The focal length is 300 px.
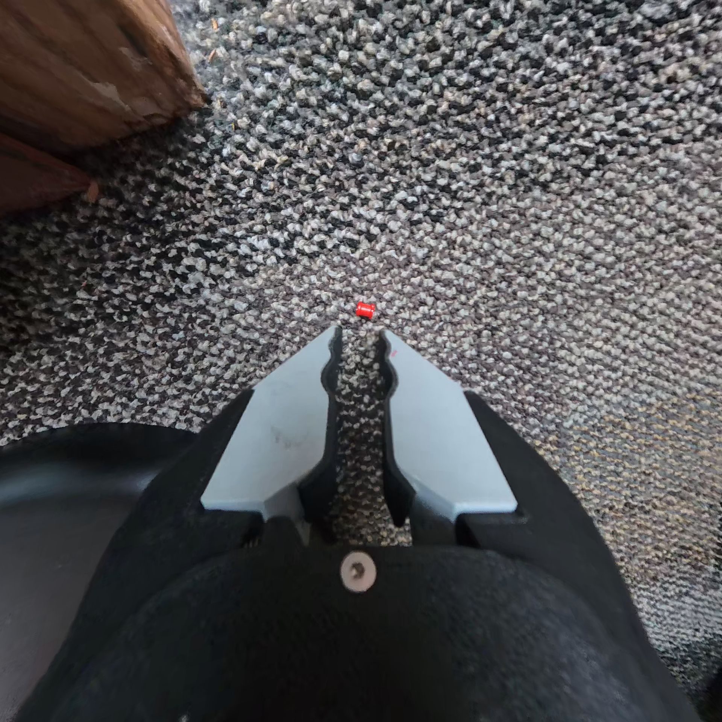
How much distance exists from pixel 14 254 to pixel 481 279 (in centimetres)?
21.4

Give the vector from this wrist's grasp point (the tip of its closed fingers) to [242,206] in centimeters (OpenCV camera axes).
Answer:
(-5.3, -5.4, -1.7)

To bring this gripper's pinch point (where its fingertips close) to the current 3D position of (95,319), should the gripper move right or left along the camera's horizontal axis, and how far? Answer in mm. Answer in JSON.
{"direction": "left", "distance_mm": 126}

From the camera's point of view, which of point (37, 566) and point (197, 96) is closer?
point (197, 96)

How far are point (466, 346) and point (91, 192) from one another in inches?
7.26

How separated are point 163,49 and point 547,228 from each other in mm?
165

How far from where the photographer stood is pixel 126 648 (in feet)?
0.14

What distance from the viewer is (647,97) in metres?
0.13

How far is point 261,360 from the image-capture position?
0.16 m

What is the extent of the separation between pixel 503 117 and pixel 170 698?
0.20 meters

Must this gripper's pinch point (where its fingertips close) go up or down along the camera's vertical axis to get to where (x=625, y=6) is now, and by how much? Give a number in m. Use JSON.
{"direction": "up", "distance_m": 0.128}

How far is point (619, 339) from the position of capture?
16.9 centimetres

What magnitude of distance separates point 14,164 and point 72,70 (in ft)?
0.13

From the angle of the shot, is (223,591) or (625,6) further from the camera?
(625,6)

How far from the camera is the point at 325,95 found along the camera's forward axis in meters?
0.12

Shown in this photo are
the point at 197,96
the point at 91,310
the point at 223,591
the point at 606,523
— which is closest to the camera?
the point at 223,591

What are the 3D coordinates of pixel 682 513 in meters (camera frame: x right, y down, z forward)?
(0.225, 0.106, 0.212)

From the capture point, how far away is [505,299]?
0.518 ft

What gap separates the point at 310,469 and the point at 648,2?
0.719ft

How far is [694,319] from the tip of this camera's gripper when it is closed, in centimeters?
18.6

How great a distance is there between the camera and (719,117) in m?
0.14

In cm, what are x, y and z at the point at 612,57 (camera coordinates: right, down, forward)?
(10.6, -12.8, 12.7)

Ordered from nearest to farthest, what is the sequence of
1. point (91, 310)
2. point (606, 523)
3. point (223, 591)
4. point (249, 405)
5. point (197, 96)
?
point (223, 591) < point (249, 405) < point (197, 96) < point (91, 310) < point (606, 523)

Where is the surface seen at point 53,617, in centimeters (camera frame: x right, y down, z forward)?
(-16.1, 13.4, 15.8)

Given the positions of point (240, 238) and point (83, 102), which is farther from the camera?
point (240, 238)

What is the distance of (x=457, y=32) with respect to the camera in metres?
0.12

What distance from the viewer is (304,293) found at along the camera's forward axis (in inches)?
5.89
